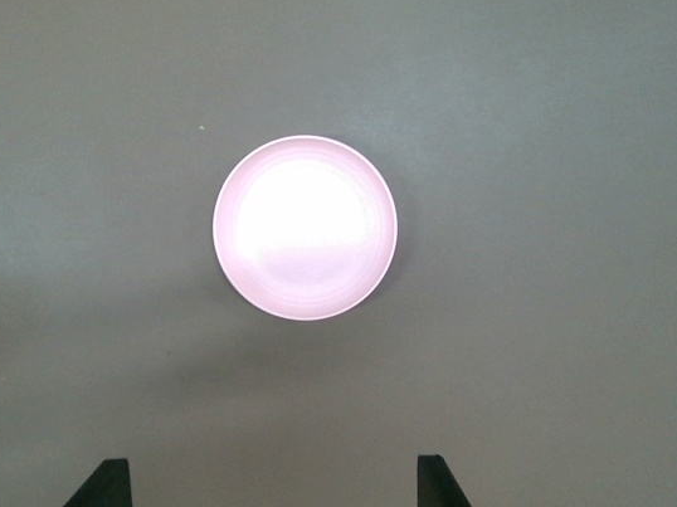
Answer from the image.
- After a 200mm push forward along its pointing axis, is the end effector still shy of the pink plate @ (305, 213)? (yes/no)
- Yes.
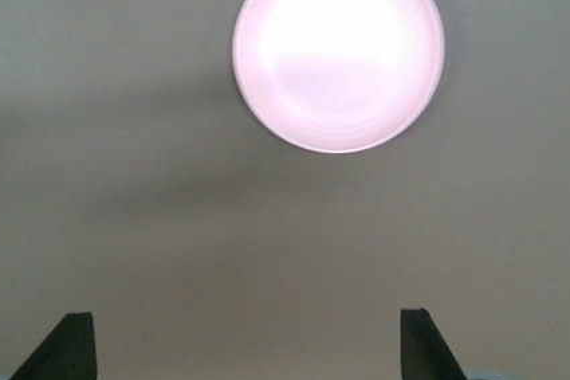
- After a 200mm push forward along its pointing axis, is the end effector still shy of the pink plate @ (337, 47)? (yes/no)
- Yes.
